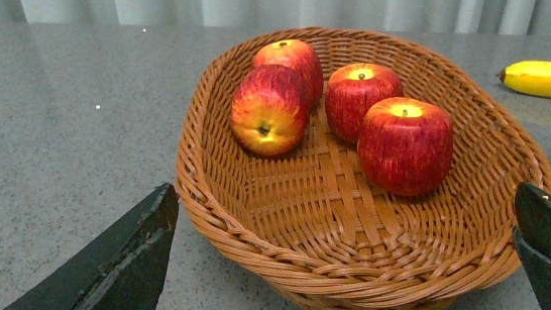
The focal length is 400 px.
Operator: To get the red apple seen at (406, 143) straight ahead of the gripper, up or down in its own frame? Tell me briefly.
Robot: Go down.
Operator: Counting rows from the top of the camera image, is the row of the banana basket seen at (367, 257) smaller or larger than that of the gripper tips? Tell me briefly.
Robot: The row number is larger for the banana basket seen at (367, 257).
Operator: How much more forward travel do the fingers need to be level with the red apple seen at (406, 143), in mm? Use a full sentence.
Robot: For the fingertips to be even with the red apple seen at (406, 143), the arm must advance 145mm.
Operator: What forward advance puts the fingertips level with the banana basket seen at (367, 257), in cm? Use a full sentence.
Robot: Along the tool axis, the banana basket seen at (367, 257) sits beyond the tool tip by 9.6cm.
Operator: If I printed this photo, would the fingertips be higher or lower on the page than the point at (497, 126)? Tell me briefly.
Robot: The fingertips are lower in the photo.
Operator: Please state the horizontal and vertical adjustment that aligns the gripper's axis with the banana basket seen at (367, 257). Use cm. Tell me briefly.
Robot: Shift 3.2cm right and 14.3cm down.
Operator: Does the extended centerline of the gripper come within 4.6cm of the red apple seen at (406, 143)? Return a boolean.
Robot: false
